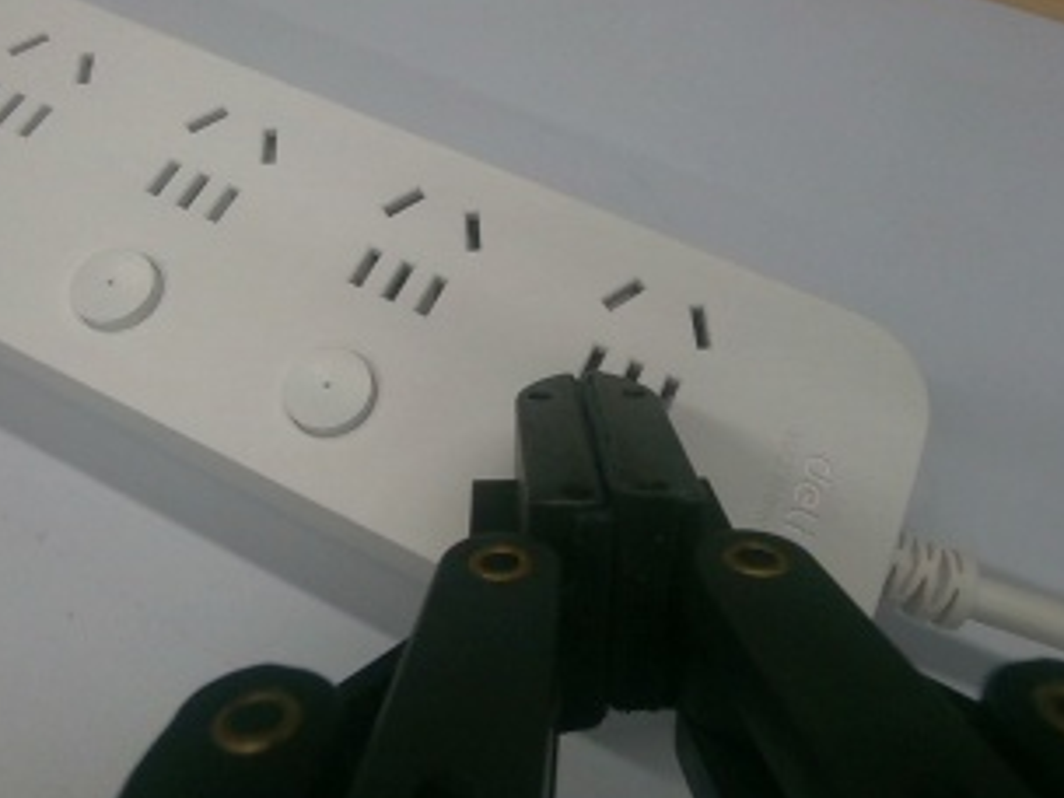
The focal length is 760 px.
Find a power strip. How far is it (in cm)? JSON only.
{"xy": [288, 281], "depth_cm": 12.6}
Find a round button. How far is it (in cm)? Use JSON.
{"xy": [330, 390], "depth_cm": 11.8}
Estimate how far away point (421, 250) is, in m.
0.128
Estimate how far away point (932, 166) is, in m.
0.175
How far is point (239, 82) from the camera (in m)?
0.142
